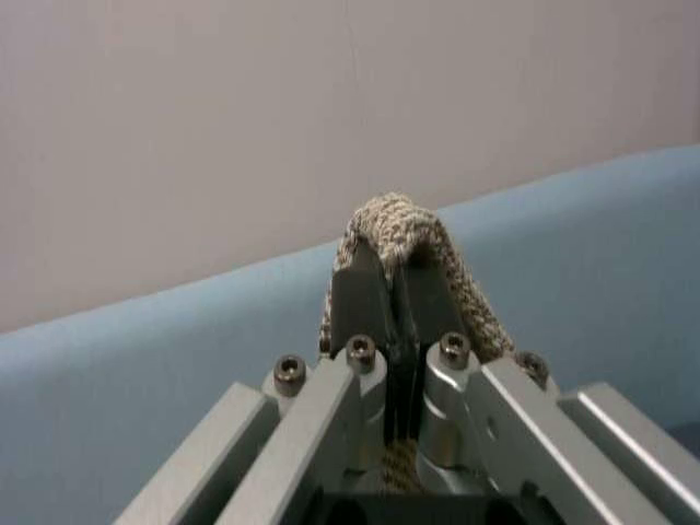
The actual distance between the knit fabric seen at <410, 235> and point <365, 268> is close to 19 mm.
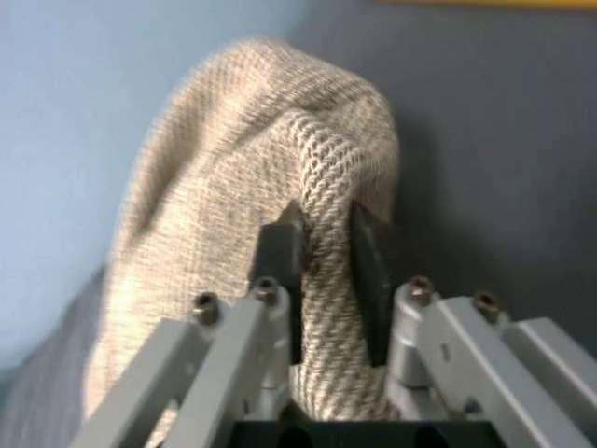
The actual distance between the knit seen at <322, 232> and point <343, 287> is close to 21 mm.
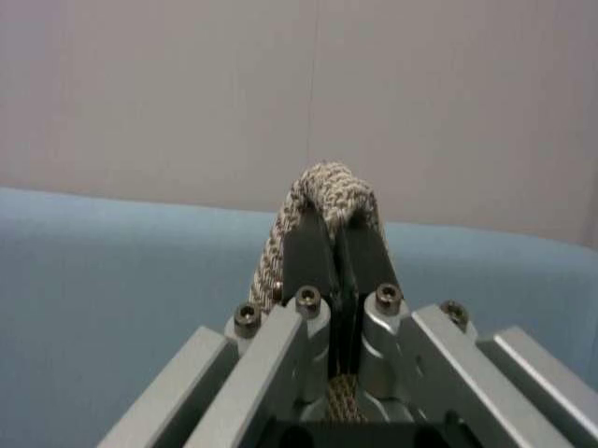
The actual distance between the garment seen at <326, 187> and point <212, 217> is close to 442 mm.
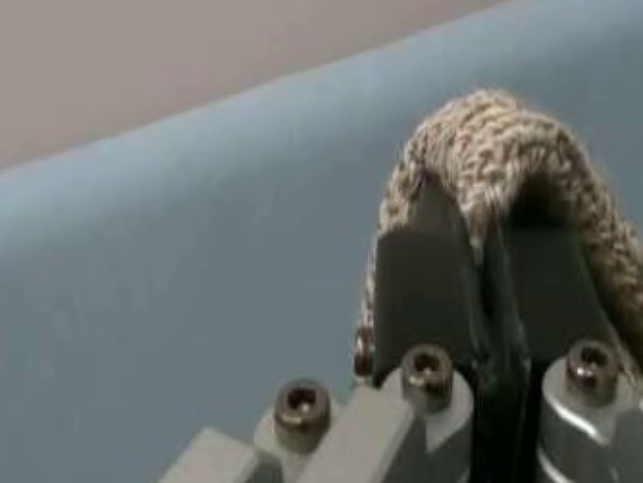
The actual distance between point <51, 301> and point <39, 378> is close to 59 mm.
